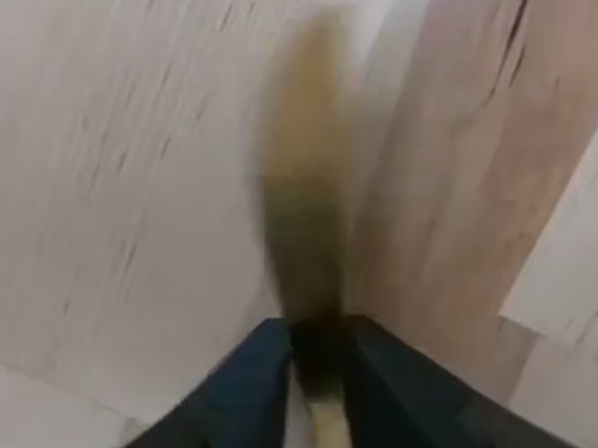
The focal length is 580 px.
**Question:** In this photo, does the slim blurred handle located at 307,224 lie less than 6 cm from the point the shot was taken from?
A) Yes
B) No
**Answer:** B)

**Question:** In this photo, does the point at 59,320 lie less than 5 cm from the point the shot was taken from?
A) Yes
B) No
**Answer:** B)

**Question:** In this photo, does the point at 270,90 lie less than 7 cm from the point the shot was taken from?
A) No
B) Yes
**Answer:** A)

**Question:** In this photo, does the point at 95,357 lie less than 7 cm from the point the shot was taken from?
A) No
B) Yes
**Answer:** A)

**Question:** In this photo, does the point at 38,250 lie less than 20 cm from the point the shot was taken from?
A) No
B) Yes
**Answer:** B)

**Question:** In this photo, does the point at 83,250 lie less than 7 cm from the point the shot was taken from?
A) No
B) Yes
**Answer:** A)

